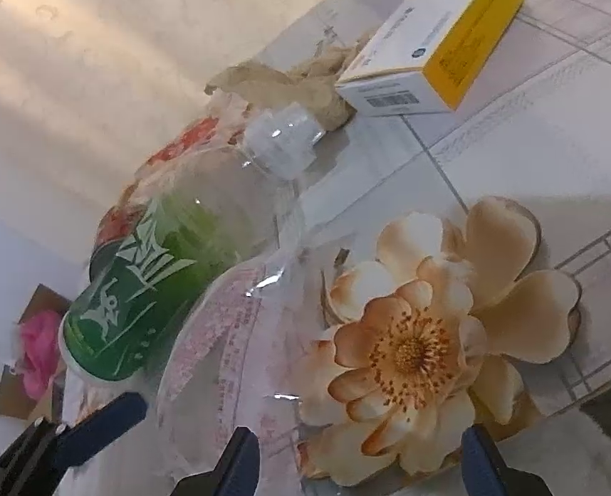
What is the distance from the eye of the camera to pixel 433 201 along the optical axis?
235 mm

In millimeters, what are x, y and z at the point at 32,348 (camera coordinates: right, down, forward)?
(-873, 267, 1174)

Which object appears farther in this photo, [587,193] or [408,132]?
[408,132]

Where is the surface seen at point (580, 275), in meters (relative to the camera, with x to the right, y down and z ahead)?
(0.110, 0.007, 0.153)

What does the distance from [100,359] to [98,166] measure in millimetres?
1068

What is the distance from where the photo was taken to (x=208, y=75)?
1079 mm

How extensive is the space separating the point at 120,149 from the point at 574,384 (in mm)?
1291

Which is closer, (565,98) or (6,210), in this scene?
(565,98)

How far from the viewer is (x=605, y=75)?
193mm

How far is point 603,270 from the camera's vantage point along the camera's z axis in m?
0.146

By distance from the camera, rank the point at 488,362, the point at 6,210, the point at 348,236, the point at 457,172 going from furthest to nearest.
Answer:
1. the point at 6,210
2. the point at 348,236
3. the point at 457,172
4. the point at 488,362

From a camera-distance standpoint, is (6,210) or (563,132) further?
(6,210)

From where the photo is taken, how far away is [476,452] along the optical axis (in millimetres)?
98

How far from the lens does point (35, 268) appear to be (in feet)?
4.002

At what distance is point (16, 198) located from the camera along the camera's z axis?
1.131m

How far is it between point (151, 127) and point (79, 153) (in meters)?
0.237

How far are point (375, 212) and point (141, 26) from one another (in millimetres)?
1001

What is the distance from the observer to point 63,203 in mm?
1224

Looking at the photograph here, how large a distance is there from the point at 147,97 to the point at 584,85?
1.125 m

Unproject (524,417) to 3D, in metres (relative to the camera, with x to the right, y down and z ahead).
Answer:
(0.080, 0.060, 0.138)

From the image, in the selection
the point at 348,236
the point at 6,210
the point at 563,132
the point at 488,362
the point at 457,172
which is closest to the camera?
the point at 488,362

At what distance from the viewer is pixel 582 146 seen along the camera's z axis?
0.183m

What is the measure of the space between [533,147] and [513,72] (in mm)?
76
